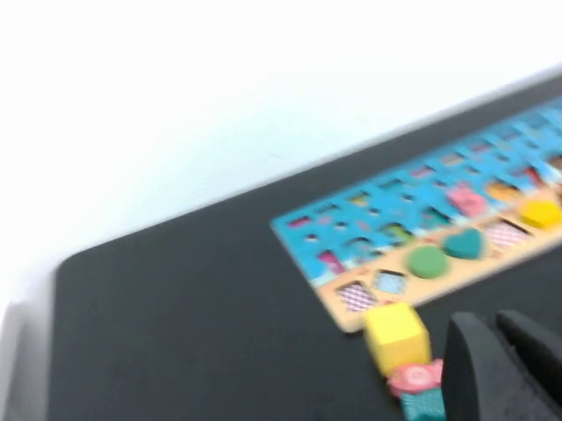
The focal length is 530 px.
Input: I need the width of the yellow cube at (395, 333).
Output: Somewhere near 0.048 metres.
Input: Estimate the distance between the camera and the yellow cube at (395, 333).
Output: Close to 0.388 metres.
